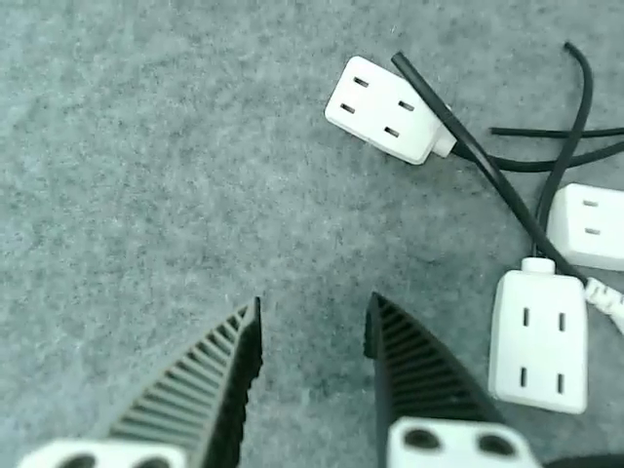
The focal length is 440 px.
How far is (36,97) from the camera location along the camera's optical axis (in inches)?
8.25

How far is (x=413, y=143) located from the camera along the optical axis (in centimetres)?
18.7

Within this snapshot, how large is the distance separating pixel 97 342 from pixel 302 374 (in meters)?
0.083

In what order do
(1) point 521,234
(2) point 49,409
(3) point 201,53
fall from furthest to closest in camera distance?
(3) point 201,53
(1) point 521,234
(2) point 49,409

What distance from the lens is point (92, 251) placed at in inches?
7.41

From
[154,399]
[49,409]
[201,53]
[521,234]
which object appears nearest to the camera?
[154,399]

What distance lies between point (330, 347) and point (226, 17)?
0.569 feet

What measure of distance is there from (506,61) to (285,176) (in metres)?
0.129

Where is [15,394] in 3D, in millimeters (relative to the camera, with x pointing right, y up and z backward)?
(-114, -62, -170)

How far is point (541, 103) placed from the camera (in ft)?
0.713

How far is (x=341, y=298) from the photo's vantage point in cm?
18.5

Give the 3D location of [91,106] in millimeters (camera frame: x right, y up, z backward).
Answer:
(-104, 60, -209)

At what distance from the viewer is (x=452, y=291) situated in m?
0.187

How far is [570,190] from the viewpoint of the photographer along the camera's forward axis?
185mm

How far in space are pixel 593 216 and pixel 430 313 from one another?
7.6 centimetres

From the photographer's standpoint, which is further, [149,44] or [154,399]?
[149,44]

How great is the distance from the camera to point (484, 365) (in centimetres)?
17.8

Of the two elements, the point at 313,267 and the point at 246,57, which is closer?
the point at 313,267

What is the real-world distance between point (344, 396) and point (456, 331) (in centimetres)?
5.3

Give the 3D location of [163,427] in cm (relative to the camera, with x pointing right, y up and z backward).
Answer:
(-2.6, -3.4, -7.9)

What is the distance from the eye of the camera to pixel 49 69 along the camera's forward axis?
215 mm

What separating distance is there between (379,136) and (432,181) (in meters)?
0.034

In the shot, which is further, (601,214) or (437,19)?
(437,19)
